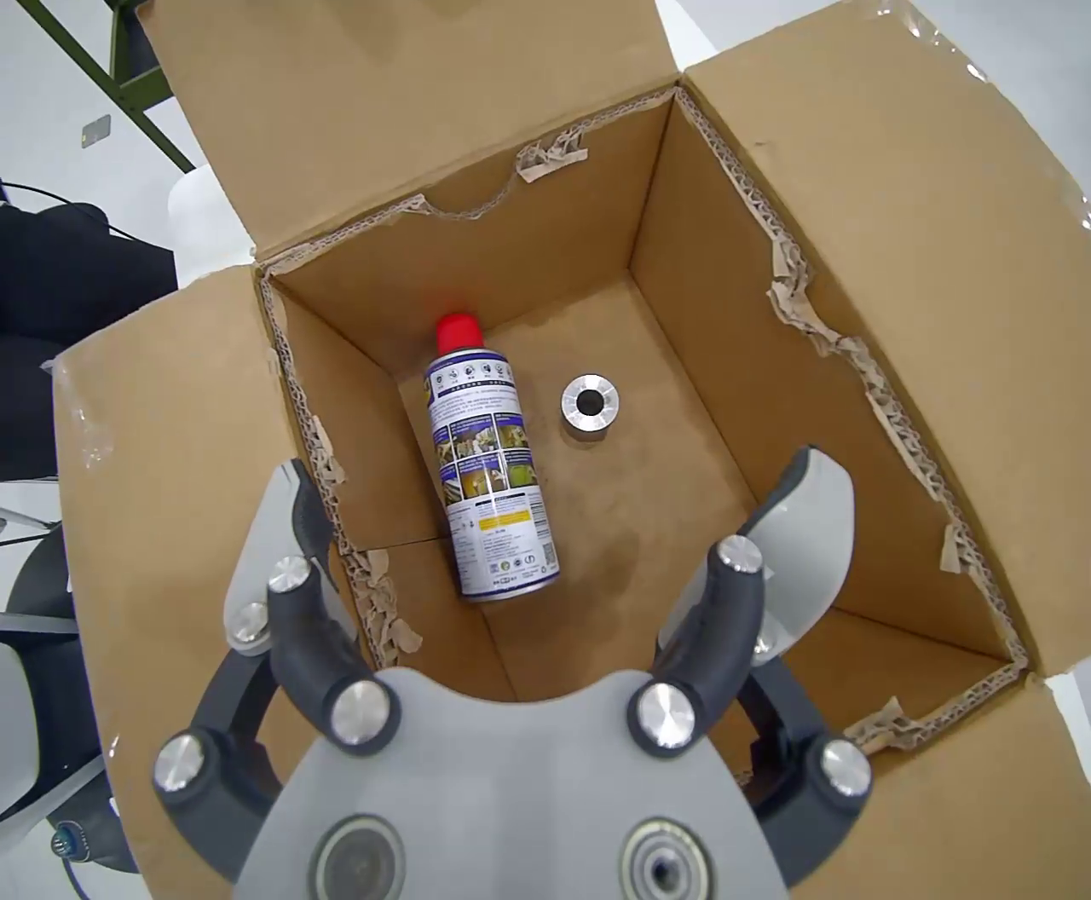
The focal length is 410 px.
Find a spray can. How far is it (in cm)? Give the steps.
Pixel: (490, 464)
Edges: (457, 314), (513, 596)
Apparent size = √((513 − 457)² + (596 − 314)²) = 288 px
Real size ≈ 19.4 cm
Depth = focal length × real size / apparent size = 410 × 19.4 / 288 = 27.6 cm
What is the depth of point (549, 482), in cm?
31.1
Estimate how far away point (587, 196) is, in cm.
23.4
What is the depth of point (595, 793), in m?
0.048
